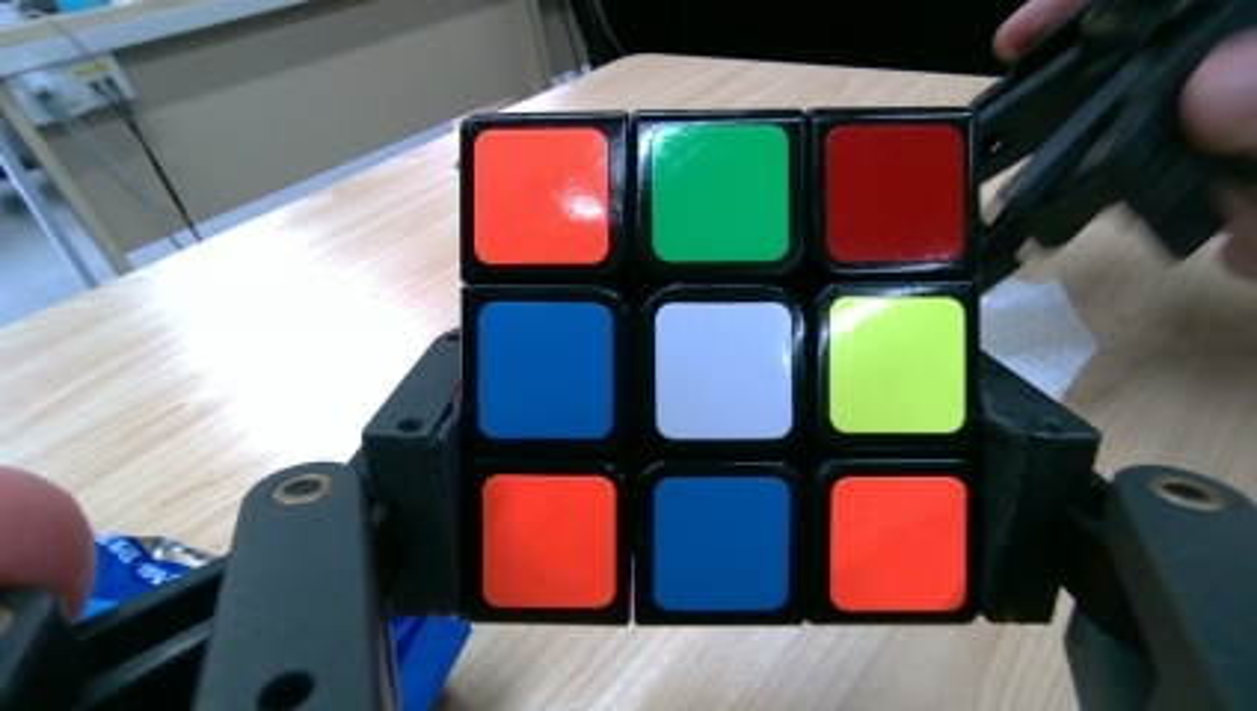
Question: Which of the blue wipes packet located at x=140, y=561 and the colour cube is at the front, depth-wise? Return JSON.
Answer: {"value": "colour cube"}

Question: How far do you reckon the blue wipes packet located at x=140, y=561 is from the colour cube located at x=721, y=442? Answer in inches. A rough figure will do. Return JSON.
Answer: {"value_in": 8}

